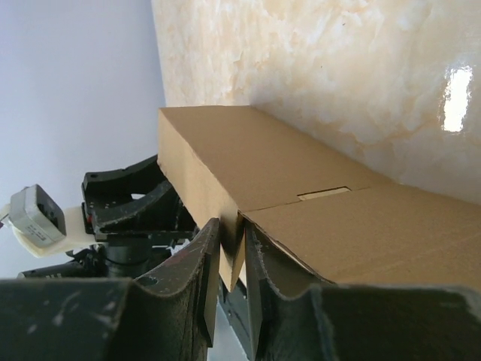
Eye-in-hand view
Would you say the plain brown thin cardboard box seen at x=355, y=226 is left or right of the gripper?
Options: left | right
Answer: right
